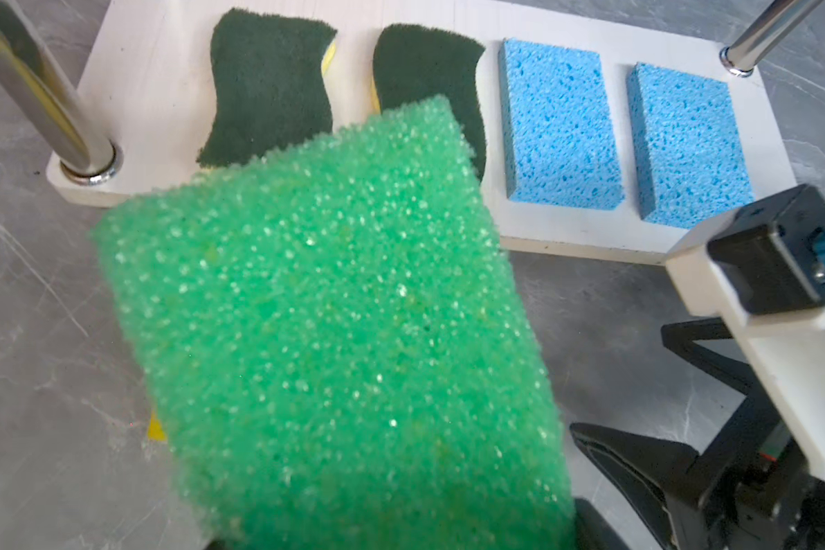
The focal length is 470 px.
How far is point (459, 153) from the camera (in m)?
0.087
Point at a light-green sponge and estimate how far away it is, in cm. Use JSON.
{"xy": [329, 334], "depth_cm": 8.1}
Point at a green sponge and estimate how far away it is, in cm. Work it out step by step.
Location: (269, 51)
Edges: (215, 86), (328, 100)
Span in the image = √((328 - 215)² + (100 - 86)²) = 114 px
Real span ≈ 6.4 cm
Depth = focal length · real span / span in the image = 470 · 6.4 / 114 = 26.4 cm
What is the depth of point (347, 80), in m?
0.316
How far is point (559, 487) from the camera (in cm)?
8.4
